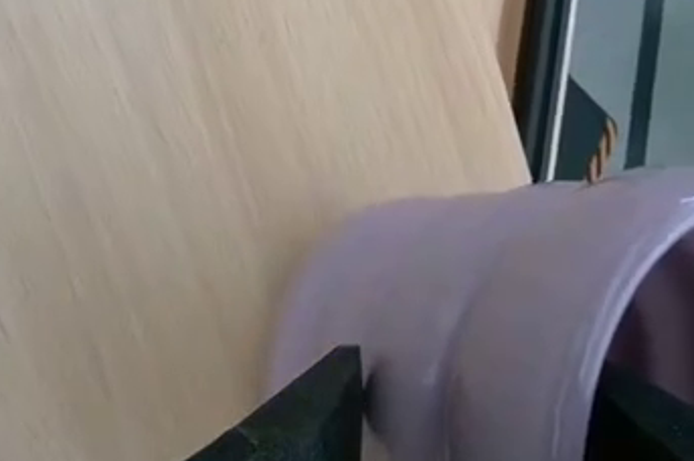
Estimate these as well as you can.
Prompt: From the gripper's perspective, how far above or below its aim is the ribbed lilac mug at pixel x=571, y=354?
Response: up by 1.5 cm

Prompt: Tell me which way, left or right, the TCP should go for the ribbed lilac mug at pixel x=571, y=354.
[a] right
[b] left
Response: a

